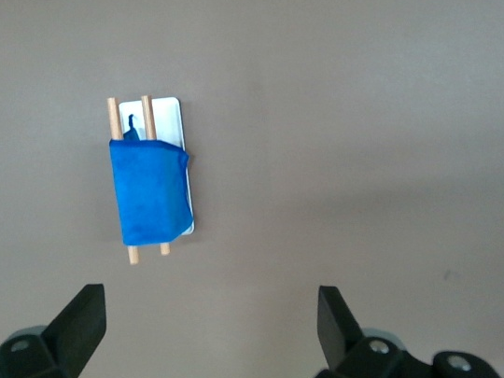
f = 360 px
What depth would a depth sensor at the camera report for the towel at pixel 149,194 (millimeters)?
Roughly 531 mm.
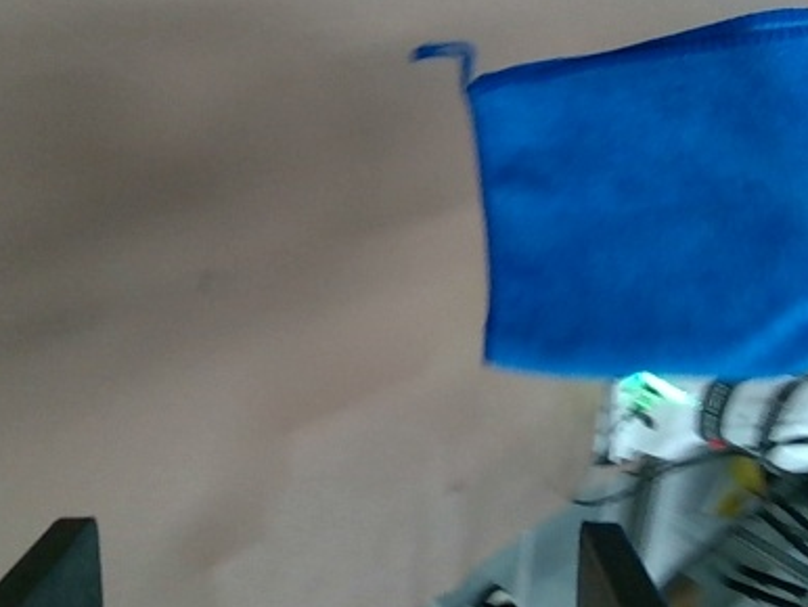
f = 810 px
What depth would a depth sensor at the camera report for the towel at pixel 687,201 (millimeters)?
Roughly 412 mm.
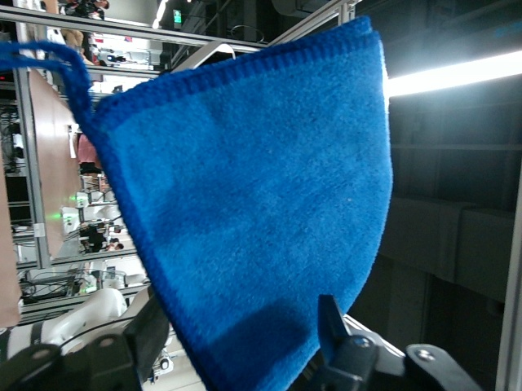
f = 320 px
What depth would a depth sensor at the camera report for the towel at pixel 245,179 (millimeters)?
Roughly 122 mm.
